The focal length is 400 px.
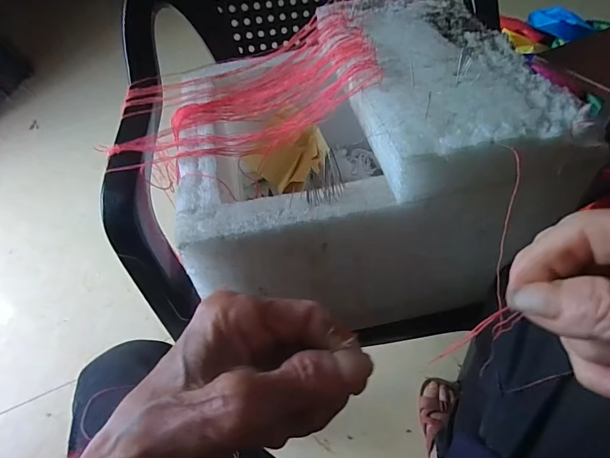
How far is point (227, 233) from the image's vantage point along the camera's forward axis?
30.4cm

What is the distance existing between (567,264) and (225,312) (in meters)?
0.133

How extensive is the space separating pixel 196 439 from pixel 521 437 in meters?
0.250

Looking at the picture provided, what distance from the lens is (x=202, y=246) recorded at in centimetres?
30.5

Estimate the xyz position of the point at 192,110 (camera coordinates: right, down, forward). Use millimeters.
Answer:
(-117, -123, 419)

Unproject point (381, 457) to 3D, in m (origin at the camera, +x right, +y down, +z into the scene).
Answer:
(0.124, 0.370, 0.636)

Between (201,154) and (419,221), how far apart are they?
8.07 inches

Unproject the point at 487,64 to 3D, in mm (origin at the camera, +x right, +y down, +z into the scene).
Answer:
(157, -142, 351)

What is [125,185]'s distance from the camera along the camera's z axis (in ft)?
1.220

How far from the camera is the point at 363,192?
32.2cm

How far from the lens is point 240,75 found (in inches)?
18.80

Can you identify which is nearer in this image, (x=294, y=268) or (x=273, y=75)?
(x=294, y=268)

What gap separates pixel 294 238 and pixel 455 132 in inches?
5.55

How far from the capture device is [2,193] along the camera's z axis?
3.797 feet

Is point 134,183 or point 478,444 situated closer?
point 478,444

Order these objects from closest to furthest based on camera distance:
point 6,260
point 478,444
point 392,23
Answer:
point 478,444, point 392,23, point 6,260

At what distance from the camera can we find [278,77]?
425 millimetres

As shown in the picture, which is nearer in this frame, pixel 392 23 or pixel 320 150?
pixel 392 23

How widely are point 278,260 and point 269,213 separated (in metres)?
0.045

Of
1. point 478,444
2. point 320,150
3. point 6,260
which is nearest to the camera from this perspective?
point 478,444

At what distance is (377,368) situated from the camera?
0.723m

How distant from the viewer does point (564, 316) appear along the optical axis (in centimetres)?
14.0

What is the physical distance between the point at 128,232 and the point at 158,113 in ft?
0.557
